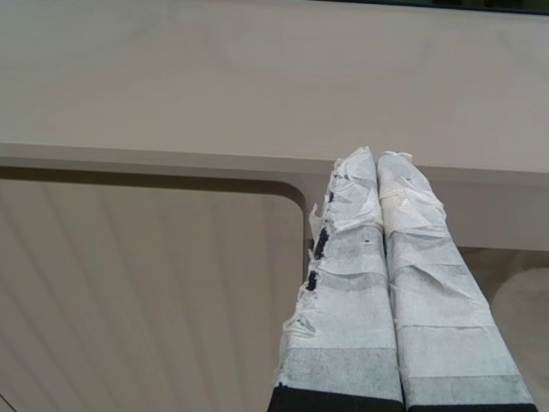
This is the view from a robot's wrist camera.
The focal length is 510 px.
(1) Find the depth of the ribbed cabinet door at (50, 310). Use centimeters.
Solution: 57.1
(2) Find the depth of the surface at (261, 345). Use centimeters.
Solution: 57.7
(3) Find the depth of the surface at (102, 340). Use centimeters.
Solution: 60.4
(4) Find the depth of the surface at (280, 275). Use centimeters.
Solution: 48.2
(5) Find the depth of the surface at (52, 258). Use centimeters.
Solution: 50.4
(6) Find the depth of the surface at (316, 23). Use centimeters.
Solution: 54.3
